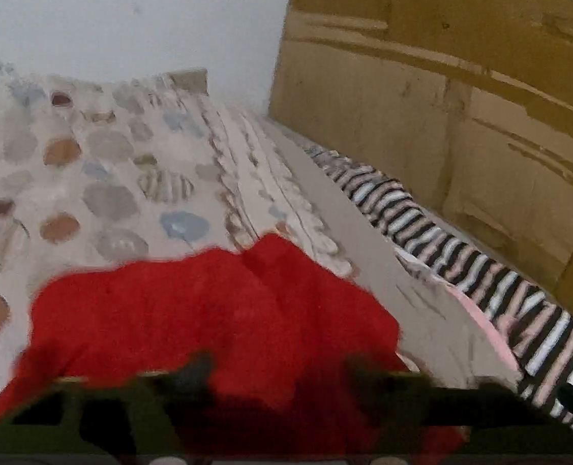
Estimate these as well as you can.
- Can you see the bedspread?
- yes
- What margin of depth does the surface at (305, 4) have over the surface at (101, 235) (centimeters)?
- 94.4 cm
